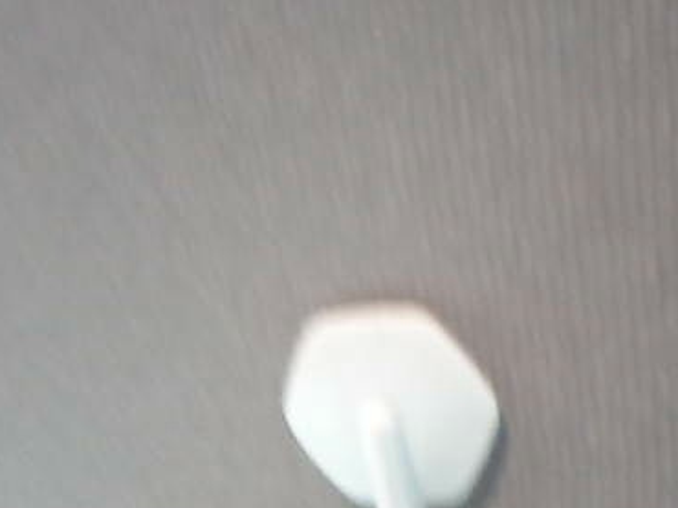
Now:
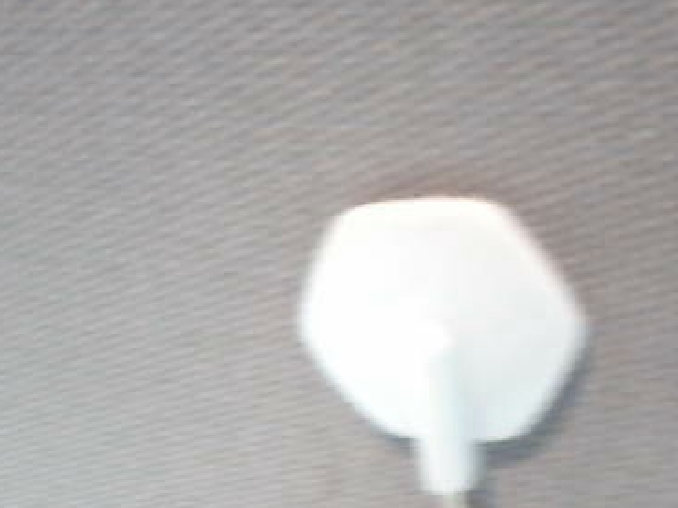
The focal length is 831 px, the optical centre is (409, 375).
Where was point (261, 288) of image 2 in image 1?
[252, 384]
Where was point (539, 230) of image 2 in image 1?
[461, 334]
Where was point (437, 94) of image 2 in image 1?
[379, 233]
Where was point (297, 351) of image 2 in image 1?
[281, 435]
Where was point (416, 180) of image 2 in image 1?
[368, 297]
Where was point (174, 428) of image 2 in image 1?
[182, 504]
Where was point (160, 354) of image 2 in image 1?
[172, 440]
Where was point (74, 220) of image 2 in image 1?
[109, 331]
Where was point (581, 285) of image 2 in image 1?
[497, 378]
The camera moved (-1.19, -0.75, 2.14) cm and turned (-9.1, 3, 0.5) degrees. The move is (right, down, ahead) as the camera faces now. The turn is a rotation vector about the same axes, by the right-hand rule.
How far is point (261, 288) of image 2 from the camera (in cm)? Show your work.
In image 1: (252, 384)
Lens distortion: small
Corrected for the turn = (252, 384) rotated by (9.1, -3, -0.5) degrees = (204, 252)
Parallax in x = 204 − 261 = -57 px
Pixels from centre = 204 − 409 = -205 px
Depth = (focal length × move right − pixels from centre × move ahead) ÷ parallax = (831 × (-1.19) − (-205) × 2.14) ÷ (-57) = (-988.89 − (-438.7)) ÷ (-57) = -550.19 ÷ (-57) = 9.7 cm
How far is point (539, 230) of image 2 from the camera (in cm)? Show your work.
In image 1: (461, 334)
Lens distortion: small
Corrected for the turn = (461, 334) rotated by (9.1, -3, -0.5) degrees = (417, 199)
Parallax in x = 417 − 539 = -122 px
Pixels from centre = 417 − 409 = 8 px
Depth = (focal length × move right − pixels from centre × move ahead) ÷ parallax = (831 × (-1.19) − 8 × 2.14) ÷ (-122) = (-988.89 − 17.12) ÷ (-122) = -1006.01 ÷ (-122) = 8.2 cm
